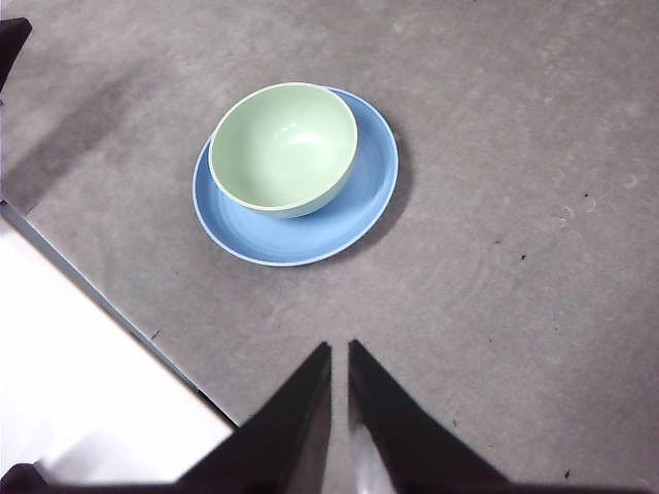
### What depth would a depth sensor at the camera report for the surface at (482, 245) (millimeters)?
around 405 millimeters

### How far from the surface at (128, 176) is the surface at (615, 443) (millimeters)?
around 504 millimeters

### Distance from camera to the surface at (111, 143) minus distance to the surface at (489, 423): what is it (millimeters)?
around 176 millimeters

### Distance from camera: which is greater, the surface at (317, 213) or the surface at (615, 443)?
the surface at (317, 213)

